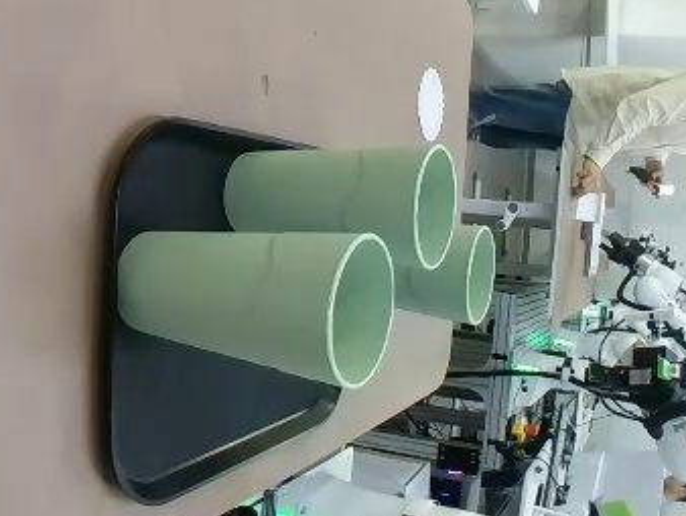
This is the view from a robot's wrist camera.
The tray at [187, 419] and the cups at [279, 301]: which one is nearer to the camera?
The cups.
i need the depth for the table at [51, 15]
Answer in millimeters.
378 mm.
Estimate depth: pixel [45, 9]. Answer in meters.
0.373 m.
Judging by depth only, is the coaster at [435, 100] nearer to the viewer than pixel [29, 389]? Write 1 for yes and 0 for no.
0
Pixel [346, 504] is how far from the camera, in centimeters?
100.0 cm.
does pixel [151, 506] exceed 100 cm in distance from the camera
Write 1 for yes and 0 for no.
0
